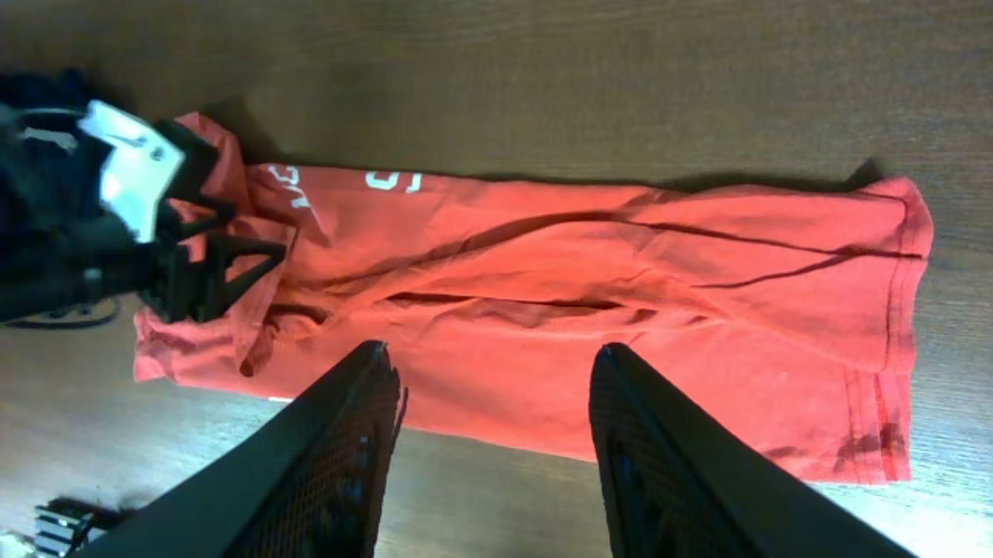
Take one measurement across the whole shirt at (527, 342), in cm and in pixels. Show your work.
True size: about 21.3 cm
Edges: (518, 447), (543, 183)
Apparent size = sqrt((543 - 518)^2 + (447 - 183)^2) = 265 px
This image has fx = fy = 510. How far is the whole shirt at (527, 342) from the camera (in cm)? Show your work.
Distance = focal length * true size / apparent size = 510 * 21.3 / 265 = 41.0 cm
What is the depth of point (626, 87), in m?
0.381
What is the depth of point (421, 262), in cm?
43.6
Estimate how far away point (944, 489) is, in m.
0.314
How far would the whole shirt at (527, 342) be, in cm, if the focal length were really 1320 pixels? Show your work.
Distance = focal length * true size / apparent size = 1320 * 21.3 / 265 = 106.1 cm
